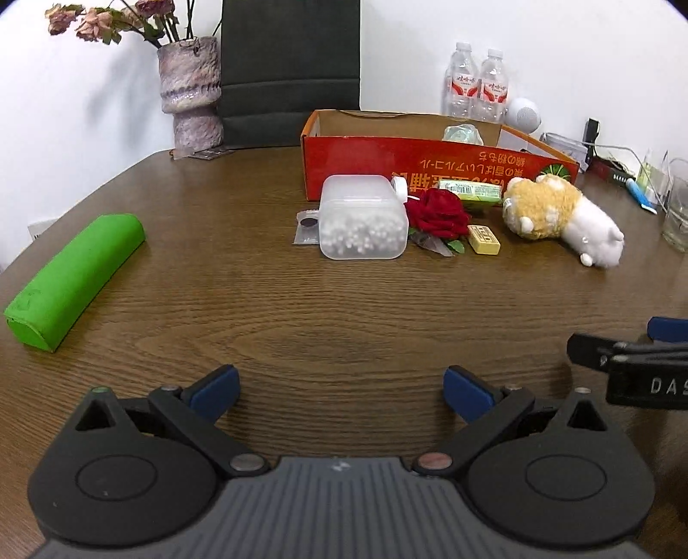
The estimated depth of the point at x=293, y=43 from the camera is 427 mm.
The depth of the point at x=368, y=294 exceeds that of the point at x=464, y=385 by 91 mm.
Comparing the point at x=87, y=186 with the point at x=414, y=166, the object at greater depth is the point at x=87, y=186.
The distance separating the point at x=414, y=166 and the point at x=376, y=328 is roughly 197 mm.
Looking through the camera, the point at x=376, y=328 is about 186 mm away.
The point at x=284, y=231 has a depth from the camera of 277 mm.
